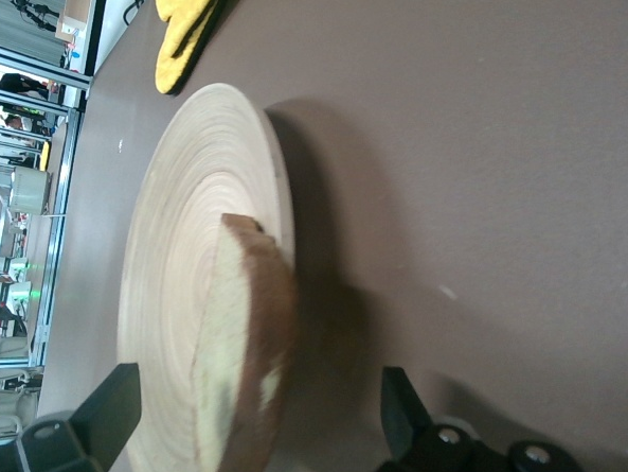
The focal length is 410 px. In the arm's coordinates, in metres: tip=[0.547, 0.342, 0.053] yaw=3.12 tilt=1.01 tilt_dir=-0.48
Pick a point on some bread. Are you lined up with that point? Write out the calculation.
Bread: at (247, 368)
Spot straight below the gripper: (264, 380)
Gap right in the picture ~ 0.016 m (measured parallel to the ground, though from here the point appears left of the landing spot)
Gap up in the picture ~ 0.006 m
Picture right, in the arm's axes = (cos(yaw), sin(yaw)) = (cos(3.12), sin(3.12)) = (-1.000, 0.022)
Picture up, in the arm's axes = (-sin(yaw), cos(yaw)) = (-0.022, -1.000)
Move = gap right * picture right + gap up * picture up = 0.016 * (-1.000, 0.022) + 0.006 * (-0.022, -1.000) = (-0.016, -0.006) m
Goal = tip + move = (0.547, 0.342) + (-0.016, -0.006) = (0.531, 0.336) m
Distance to move = sqrt((-0.016)**2 + (-0.006)**2) = 0.017 m
Lined up (within 0.02 m)? 0.017 < 0.02, so yes
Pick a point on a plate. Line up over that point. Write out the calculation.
Plate: at (183, 240)
Spot straight below the gripper: (264, 380)
Gap right in the picture ~ -0.195 m
Gap up in the picture ~ 0.105 m
Picture right, in the arm's axes = (cos(yaw), sin(yaw)) = (cos(3.12), sin(3.12)) = (-1.000, 0.022)
Picture up, in the arm's axes = (-sin(yaw), cos(yaw)) = (-0.022, -1.000)
Move = gap right * picture right + gap up * picture up = -0.195 * (-1.000, 0.022) + 0.105 * (-0.022, -1.000) = (0.193, -0.109) m
Goal = tip + move = (0.547, 0.342) + (0.193, -0.109) = (0.740, 0.233) m
Distance to move = sqrt(0.193**2 + (-0.109)**2) = 0.222 m
Lined up before the move (within 0.02 m)? 0.222 >= 0.02, so no
